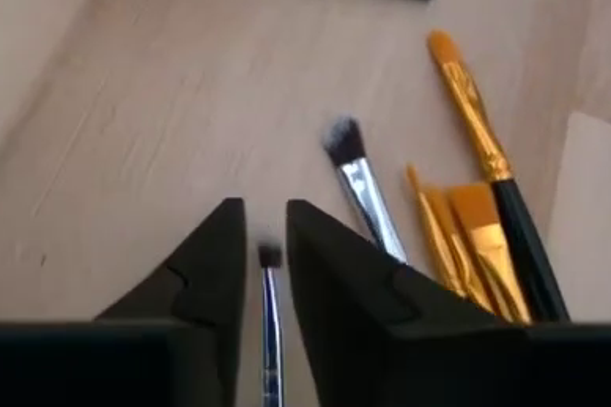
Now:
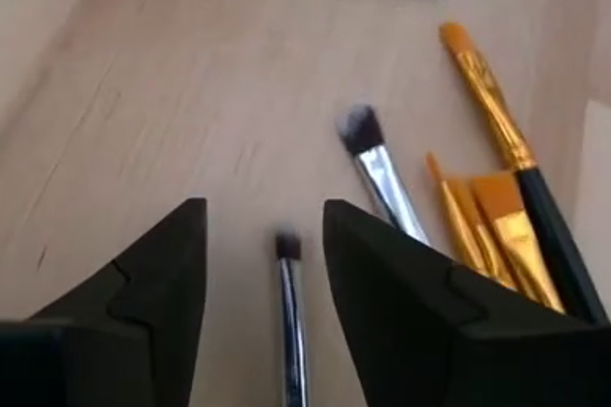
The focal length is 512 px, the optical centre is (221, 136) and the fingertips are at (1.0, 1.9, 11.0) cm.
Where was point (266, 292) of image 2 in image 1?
[251, 297]
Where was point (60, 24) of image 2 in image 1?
[60, 37]
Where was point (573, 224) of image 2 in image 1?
[547, 234]
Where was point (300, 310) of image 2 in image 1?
[279, 315]
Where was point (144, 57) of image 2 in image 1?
[138, 70]
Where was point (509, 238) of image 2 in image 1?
[483, 248]
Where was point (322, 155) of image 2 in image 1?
[307, 166]
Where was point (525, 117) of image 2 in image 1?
[505, 129]
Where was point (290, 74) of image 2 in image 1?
[279, 86]
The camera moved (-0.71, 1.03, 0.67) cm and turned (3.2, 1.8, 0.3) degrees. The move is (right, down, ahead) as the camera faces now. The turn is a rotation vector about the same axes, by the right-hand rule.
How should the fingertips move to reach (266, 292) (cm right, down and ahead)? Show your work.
Same point in image 1: (251, 297)
Lens distortion: small
Corrected for the turn = (251, 297) rotated by (-3.2, -1.8, -0.3) degrees = (236, 329)
Parallax in y = 329 − 292 = 37 px
Pixels from centre = 329 − 136 = 193 px
Depth = (focal length × move down − pixels from centre × move ahead) ÷ parallax = (512 × 1.03 − 193 × 0.67) ÷ 37 = (527.36 − 129.31) ÷ 37 = 398.05 ÷ 37 = 10.8 cm
Right of the camera = (x − centre x) × depth ÷ focal length = (266 − 221) × 10.8 ÷ 512 = 0.9 cm
Down from the camera = (y − centre y) × depth ÷ focal length = (292 − 136) × 10.8 ÷ 512 = 3.3 cm
From the fingertips = (right, down, depth) − fingertips = (0.9, 3.3, 10.8) − (1.0, 1.9, 11.0) = (-0.1, 1.4, -0.2) cm
Would closing now pinch that exact spot? maybe
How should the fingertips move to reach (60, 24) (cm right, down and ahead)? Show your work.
Same point in image 1: (60, 37)
Lens distortion: small
Corrected for the turn = (60, 37) rotated by (-3.2, -1.8, -0.3) degrees = (43, 66)
Parallax in y = 66 − 24 = 42 px
Pixels from centre = 66 − 136 = -70 px
Depth = (focal length × move down − pixels from centre × move ahead) ÷ parallax = (512 × 1.03 − (-70) × 0.67) ÷ 42 = (527.36 − (-46.9)) ÷ 42 = 574.26 ÷ 42 = 13.7 cm
Right of the camera = (x − centre x) × depth ÷ focal length = (60 − 221) × 13.7 ÷ 512 = -4.3 cm
Down from the camera = (y − centre y) × depth ÷ focal length = (24 − 136) × 13.7 ÷ 512 = -3.0 cm
From the fingertips = (right, down, depth) − fingertips = (-4.3, -3.0, 13.7) − (1.0, 1.9, 11.0) = (-5.3, -4.9, 2.7) cm
Would closing now pinch that exact spot? no
